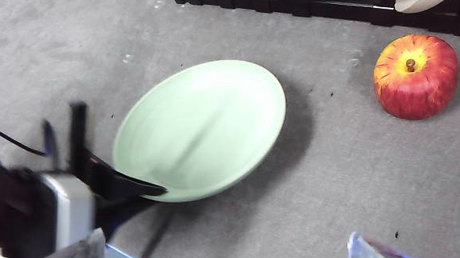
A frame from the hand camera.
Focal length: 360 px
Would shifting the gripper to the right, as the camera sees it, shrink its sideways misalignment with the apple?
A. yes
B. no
A. yes
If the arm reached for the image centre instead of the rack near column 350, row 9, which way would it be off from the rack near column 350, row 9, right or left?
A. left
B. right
A. left
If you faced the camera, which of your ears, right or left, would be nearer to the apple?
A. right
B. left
B. left
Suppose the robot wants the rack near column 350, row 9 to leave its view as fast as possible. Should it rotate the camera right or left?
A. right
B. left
B. left
